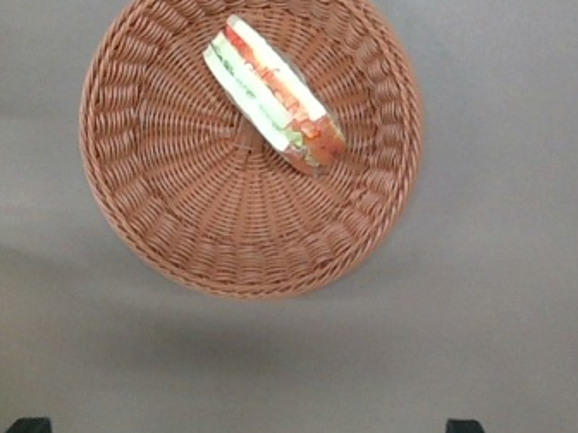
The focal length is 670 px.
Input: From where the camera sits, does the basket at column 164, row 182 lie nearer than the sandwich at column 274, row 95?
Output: No
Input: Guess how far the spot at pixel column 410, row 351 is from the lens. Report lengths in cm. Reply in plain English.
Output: The camera is 66 centimeters from the spot at pixel column 410, row 351.
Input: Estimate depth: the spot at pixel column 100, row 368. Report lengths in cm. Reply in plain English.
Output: Looks like 67 centimeters.
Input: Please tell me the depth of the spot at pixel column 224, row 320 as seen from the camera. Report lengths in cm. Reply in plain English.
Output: Approximately 66 centimeters.
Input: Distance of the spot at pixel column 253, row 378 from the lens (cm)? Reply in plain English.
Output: I'd say 67 centimeters.
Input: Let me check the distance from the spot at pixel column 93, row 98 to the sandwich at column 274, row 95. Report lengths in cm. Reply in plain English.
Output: It comes to 17 centimeters.
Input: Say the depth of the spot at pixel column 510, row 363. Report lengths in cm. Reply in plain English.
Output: Somewhere near 66 centimeters.
